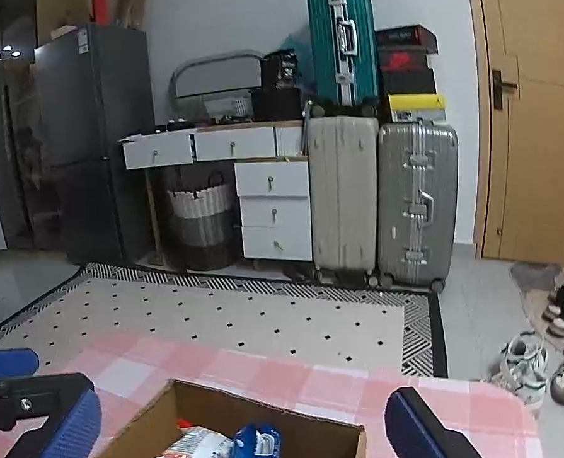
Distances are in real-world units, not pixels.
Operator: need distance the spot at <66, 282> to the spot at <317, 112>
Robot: They're about 202.5 cm apart.
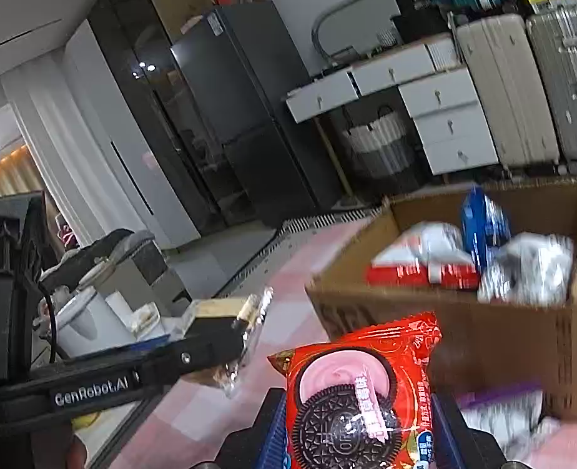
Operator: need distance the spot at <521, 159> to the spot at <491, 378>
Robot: They're about 203.3 cm apart.
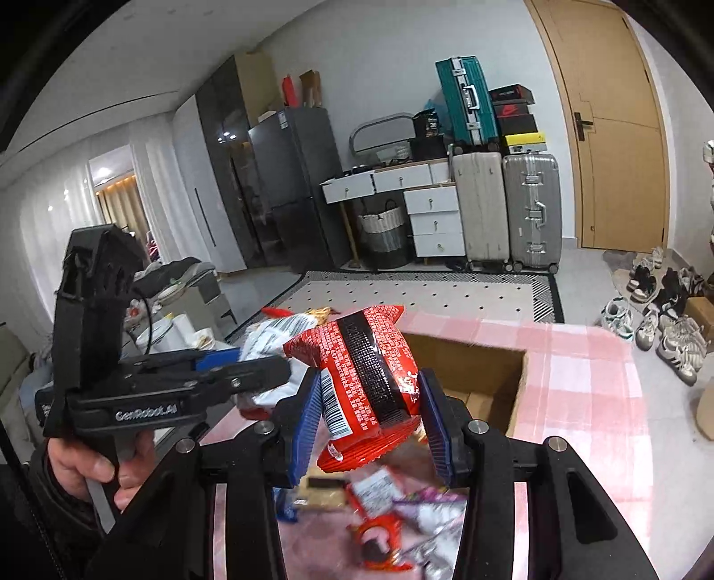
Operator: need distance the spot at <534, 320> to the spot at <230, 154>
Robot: They're about 335.6 cm apart.
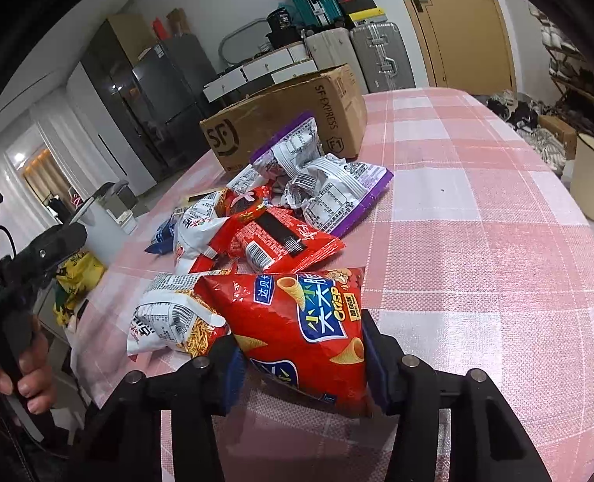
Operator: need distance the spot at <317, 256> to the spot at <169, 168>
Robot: They're about 351.5 cm apart.
